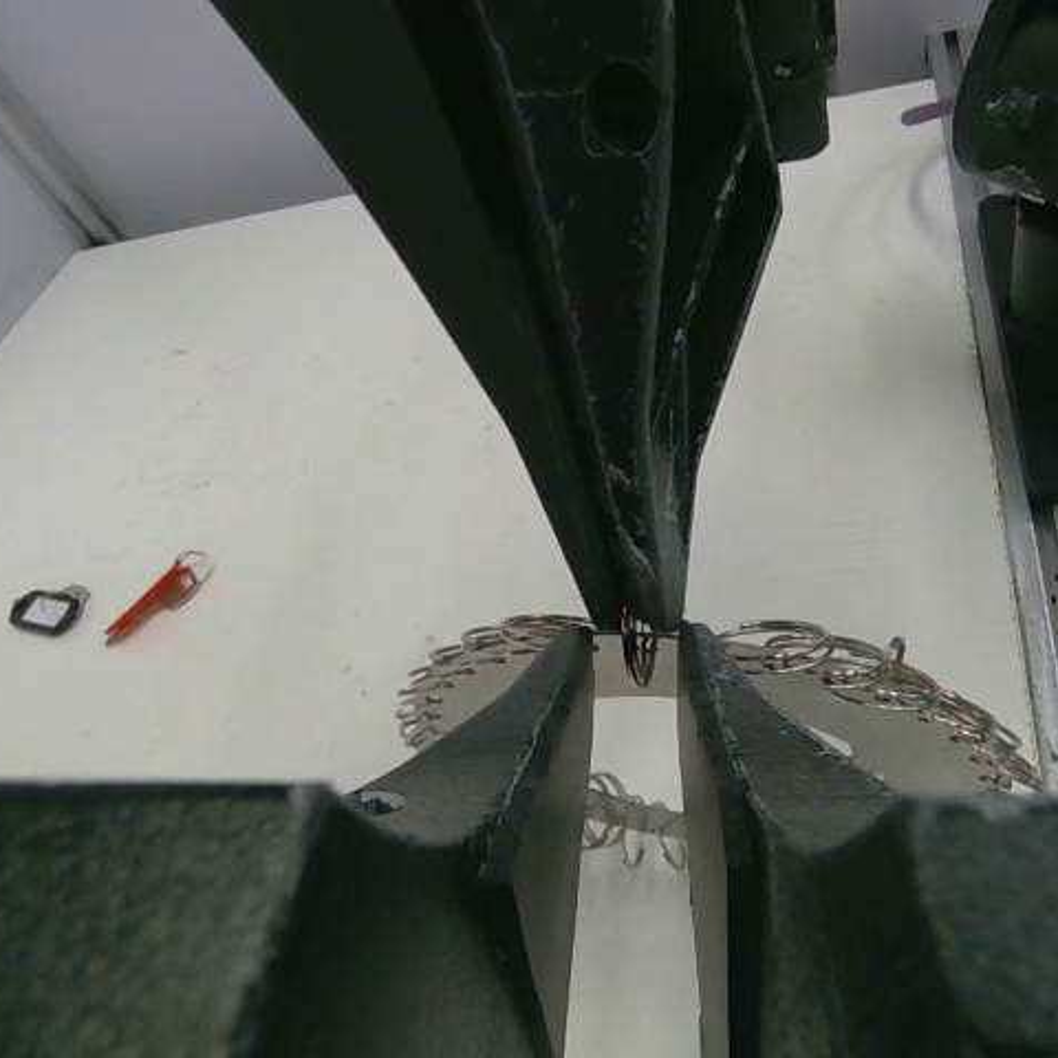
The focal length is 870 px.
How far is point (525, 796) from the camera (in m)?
0.077
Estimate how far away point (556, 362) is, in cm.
11.4
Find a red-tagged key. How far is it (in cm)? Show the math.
Location: (192, 567)
Edges: (126, 636), (206, 554)
Apparent size = √((206 - 126)² + (636 - 554)²) = 115 px
Actual size ≈ 5.4 cm
Distance = focal length · actual size / apparent size = 870 · 5.4 / 115 = 40.9 cm
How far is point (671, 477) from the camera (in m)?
0.134
